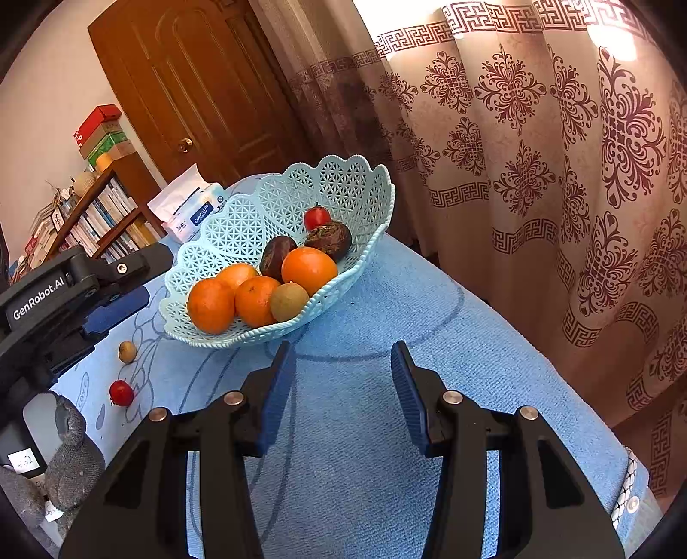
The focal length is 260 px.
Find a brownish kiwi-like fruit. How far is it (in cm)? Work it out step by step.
Position in the image: (289, 302)
Edges: (270, 310), (306, 291)
Span in the image = √((306 − 270)² + (310 − 291)²) = 41 px
True span ≈ 2.7 cm
Depth = focal length × true span ÷ span in the image = 260 × 2.7 ÷ 41 = 17.1 cm
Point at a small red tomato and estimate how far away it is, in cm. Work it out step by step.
Position in the image: (317, 218)
Edges: (303, 222), (328, 211)
Span in the image = √((328 − 303)² + (222 − 211)²) = 27 px
True span ≈ 2.5 cm
Depth = focal length × true span ÷ span in the image = 260 × 2.5 ÷ 27 = 24.1 cm
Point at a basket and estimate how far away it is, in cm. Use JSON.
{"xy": [344, 189], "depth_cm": 24.3}
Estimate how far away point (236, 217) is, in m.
0.276
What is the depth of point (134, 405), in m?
0.188
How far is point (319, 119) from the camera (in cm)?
80.3
